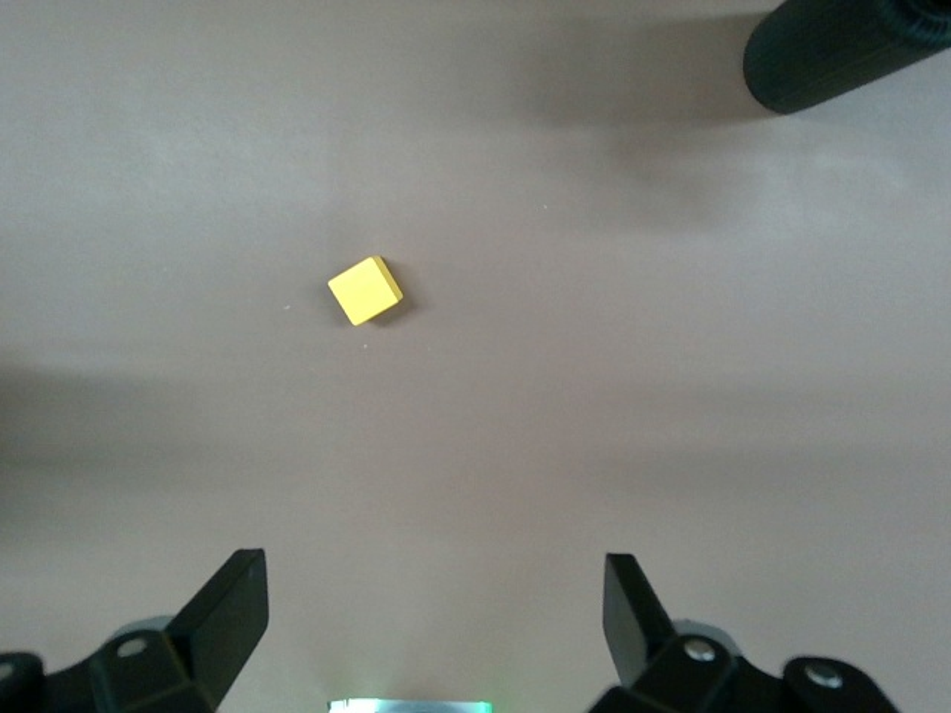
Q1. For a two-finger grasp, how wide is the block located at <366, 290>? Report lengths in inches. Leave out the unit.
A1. 2.2

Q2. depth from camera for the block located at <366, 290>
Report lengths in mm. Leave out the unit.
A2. 543

